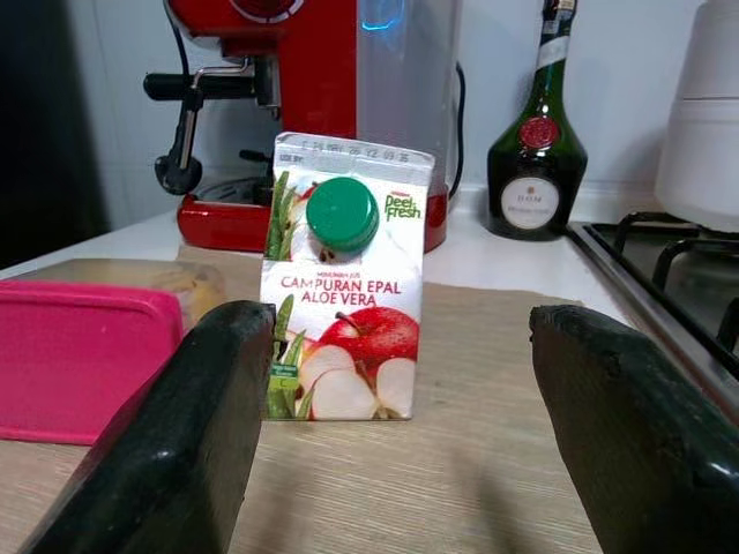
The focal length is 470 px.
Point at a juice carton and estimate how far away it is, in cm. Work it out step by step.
Position in the image: (348, 290)
Edge pixels: (331, 419), (354, 139)
Size in pixels = sqrt((354 - 331)^2 + (419 - 139)^2) = 281 px
Real size ≈ 11.7 cm
Distance from the camera = focal length * real size / size in pixels = 470 * 11.7 / 281 = 19.6 cm
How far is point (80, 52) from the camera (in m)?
0.63
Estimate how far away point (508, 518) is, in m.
0.15
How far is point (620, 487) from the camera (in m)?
0.07
